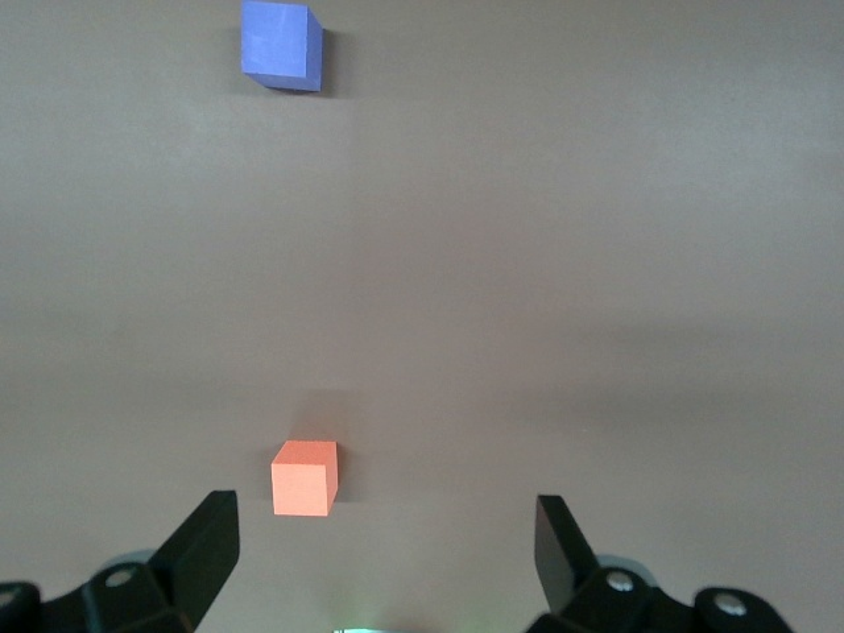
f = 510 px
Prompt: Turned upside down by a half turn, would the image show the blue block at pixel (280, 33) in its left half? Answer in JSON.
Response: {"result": "no"}

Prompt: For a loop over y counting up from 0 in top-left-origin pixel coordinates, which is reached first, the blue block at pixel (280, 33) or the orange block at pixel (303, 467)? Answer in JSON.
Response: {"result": "the blue block"}

